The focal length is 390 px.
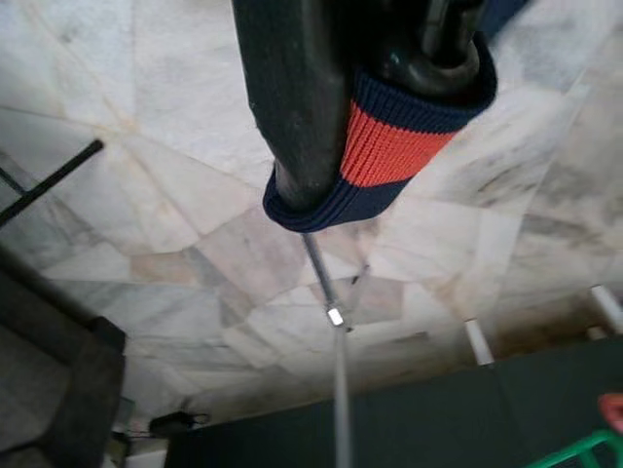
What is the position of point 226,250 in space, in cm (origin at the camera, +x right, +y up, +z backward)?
(-23.1, -3.6, -104.9)

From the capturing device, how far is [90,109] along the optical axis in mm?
817

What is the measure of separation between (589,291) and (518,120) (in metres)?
0.667

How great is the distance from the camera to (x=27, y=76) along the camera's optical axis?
0.780m

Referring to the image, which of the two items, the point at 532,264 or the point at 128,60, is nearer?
the point at 128,60

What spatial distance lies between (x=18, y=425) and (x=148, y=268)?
45.4cm

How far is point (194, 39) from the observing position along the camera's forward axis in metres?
0.721

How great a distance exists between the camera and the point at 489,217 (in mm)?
977

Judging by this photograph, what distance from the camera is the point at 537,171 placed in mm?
893

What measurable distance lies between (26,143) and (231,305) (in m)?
0.661

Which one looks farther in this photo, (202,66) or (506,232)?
(506,232)

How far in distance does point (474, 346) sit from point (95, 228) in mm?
1128

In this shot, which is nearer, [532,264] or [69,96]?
[69,96]

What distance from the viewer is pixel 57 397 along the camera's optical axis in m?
0.946

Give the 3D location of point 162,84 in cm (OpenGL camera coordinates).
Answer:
(-30.2, 30.6, -77.7)

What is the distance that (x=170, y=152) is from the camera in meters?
0.873

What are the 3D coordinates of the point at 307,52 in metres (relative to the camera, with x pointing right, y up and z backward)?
(-0.001, 0.040, -0.084)

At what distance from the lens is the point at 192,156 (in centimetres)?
87.7

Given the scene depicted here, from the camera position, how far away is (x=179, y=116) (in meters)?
0.820

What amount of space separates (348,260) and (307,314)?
26.0 centimetres

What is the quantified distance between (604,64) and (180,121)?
0.852m
